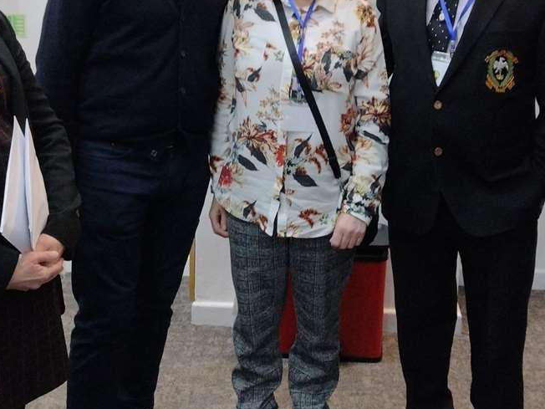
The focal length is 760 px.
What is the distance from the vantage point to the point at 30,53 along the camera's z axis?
11.5ft

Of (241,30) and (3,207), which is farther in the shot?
(241,30)

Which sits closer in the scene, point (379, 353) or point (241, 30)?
point (241, 30)

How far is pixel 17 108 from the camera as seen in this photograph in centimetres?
146

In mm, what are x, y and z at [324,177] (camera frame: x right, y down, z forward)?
(132, -70, 1930)

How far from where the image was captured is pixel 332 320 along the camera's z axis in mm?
2126

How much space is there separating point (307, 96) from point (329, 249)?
1.39 feet

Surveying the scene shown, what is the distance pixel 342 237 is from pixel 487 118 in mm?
461

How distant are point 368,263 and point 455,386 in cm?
53

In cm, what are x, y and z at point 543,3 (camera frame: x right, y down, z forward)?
(65, -48, 180)

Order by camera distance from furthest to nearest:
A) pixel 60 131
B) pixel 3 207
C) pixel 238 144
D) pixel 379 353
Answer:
pixel 379 353, pixel 238 144, pixel 60 131, pixel 3 207

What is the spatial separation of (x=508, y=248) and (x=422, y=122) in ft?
1.28

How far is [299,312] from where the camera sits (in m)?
2.14

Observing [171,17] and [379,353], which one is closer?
[171,17]

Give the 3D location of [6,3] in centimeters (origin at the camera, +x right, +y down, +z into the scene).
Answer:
(-121, -91, 340)

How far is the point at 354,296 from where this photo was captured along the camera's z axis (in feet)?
9.53

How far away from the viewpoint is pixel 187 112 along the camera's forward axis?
6.12ft

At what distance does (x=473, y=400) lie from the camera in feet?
7.15

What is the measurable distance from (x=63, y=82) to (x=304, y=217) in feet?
2.23

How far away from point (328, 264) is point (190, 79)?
0.61 meters

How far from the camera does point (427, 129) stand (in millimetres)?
1890

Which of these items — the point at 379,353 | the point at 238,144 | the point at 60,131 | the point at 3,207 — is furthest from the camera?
the point at 379,353

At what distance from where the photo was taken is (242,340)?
217 centimetres
